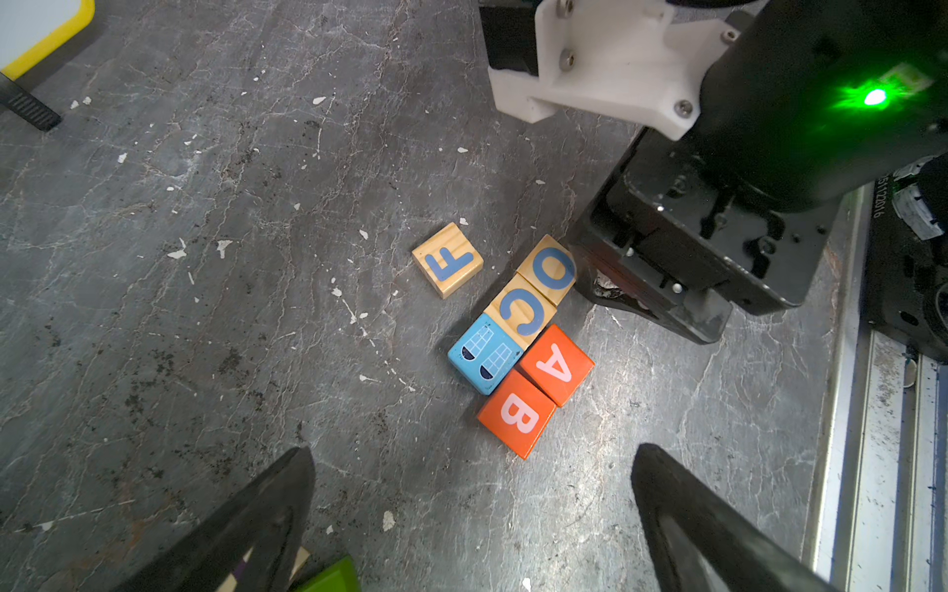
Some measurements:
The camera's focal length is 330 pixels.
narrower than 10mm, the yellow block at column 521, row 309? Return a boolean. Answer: false
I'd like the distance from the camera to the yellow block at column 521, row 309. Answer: roughly 182mm
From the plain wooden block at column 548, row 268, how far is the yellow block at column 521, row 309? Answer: roughly 28mm
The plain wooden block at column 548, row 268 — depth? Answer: roughly 189mm
